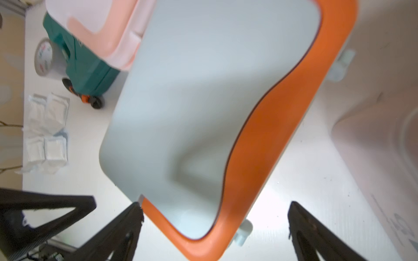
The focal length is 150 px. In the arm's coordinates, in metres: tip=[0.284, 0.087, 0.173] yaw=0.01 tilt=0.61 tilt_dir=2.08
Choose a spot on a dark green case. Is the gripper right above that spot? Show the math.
Dark green case: pixel (86, 67)
Spot straight below the gripper: (217, 204)
Offset right in the image ≈ -0.318 m
Offset up in the image ≈ 0.180 m
Image right, in the arm's axes = (cos(yaw), sin(yaw)) = (cos(0.01), sin(0.01)) = (1.000, 0.010)
Image up, in the arm's axes = (-sin(yaw), cos(yaw)) = (-0.010, 1.000)
Move = offset right · image right + offset up · image up = -0.318 · (1.000, 0.010) + 0.180 · (-0.010, 1.000) = (-0.320, 0.177) m
Goal = tip + move = (0.284, 0.087) + (-0.320, 0.177) = (-0.036, 0.264) m
Distance to move = √((-0.320)² + 0.177²) = 0.366 m
Lined up (within 0.02 m)? 0.366 ≥ 0.02, so no
